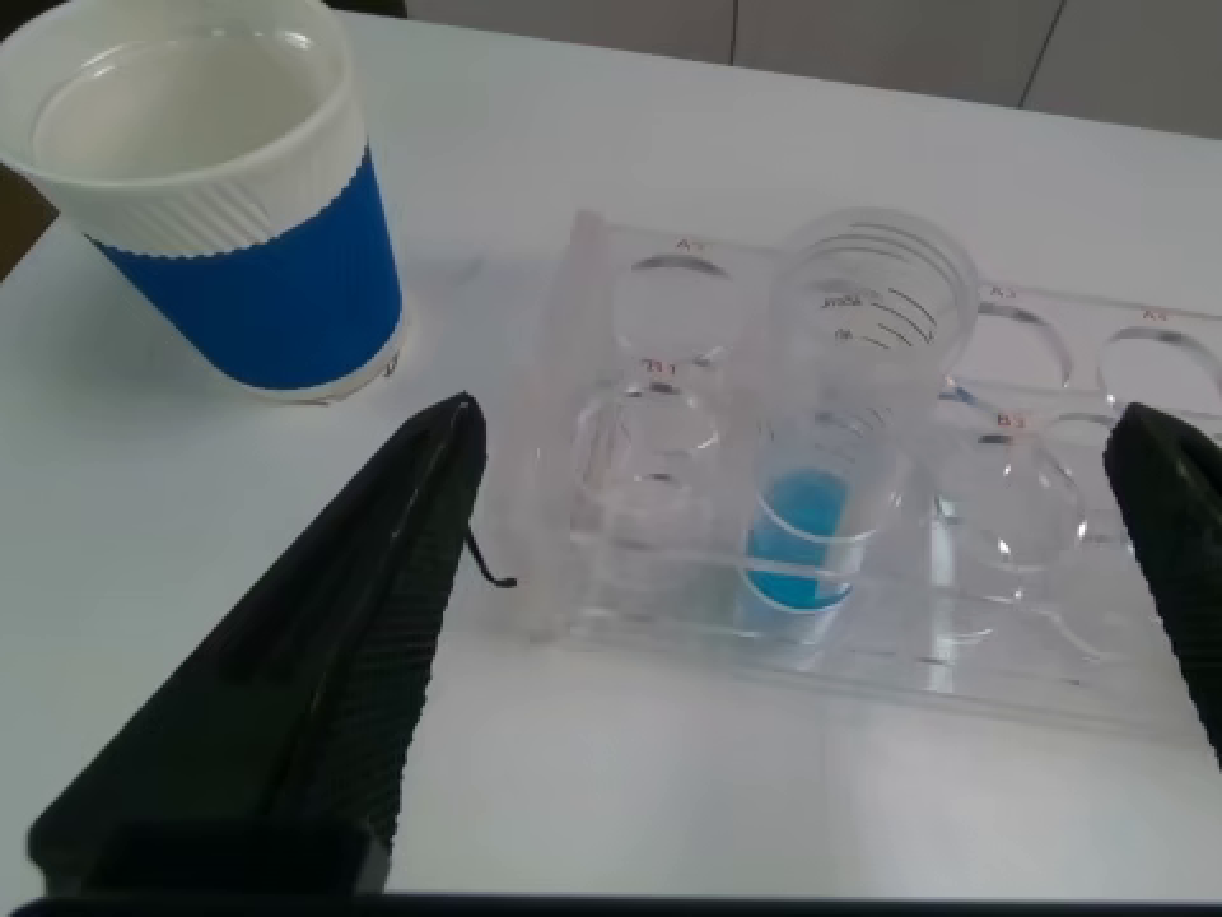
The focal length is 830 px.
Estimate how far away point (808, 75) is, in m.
1.07
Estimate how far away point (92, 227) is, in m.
0.17
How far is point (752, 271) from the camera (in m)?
0.19
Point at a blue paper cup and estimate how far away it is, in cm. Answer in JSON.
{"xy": [210, 189], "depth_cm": 16.8}
